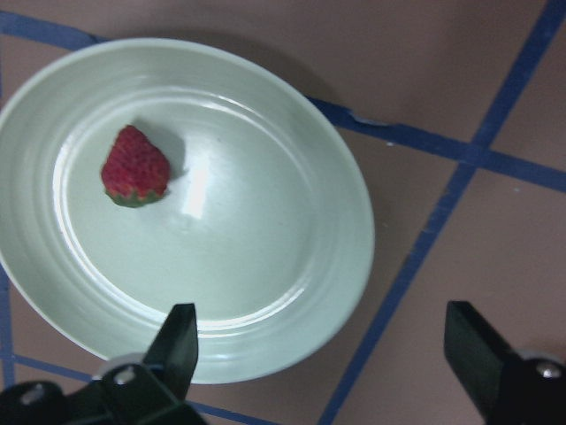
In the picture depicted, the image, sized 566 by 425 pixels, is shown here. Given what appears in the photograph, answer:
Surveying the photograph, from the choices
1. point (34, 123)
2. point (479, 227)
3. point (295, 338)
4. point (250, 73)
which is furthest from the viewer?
point (295, 338)

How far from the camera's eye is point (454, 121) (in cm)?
19.3

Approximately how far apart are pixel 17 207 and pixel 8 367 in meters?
0.164

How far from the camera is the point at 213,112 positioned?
193 mm

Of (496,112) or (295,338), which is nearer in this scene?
(496,112)

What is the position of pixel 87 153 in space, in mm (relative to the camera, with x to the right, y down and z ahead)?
(-102, -29, 209)

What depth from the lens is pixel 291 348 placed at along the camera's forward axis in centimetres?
24.4

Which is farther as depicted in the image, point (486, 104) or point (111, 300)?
point (111, 300)

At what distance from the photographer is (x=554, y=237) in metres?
0.217

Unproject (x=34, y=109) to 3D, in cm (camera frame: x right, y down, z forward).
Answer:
(-11.5, -4.6, 18.5)

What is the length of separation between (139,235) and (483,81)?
191mm

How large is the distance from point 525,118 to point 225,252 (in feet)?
0.540

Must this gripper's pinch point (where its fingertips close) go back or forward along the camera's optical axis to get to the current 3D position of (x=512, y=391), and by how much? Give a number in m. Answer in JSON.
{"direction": "back", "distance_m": 0.062}

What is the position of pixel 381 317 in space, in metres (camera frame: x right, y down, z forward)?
(0.056, 0.065, 0.253)

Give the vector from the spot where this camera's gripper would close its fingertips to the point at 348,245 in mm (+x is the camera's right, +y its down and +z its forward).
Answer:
(19, -21, 54)

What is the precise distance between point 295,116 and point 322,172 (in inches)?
1.22

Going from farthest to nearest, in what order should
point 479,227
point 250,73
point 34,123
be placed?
point 479,227 → point 34,123 → point 250,73

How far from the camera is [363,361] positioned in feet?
0.890

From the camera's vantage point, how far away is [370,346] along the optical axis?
0.869 ft

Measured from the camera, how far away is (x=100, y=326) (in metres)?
0.252

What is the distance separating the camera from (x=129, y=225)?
0.750 ft

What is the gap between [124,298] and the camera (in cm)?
25.2

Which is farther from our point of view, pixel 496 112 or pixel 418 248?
pixel 418 248

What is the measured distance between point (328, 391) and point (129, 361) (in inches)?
8.31

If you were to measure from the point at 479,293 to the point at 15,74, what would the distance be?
0.271 metres

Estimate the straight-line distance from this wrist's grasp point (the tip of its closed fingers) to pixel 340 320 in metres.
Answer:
0.075

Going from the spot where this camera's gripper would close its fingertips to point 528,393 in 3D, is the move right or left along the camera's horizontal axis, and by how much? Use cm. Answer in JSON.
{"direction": "right", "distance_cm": 4.1}
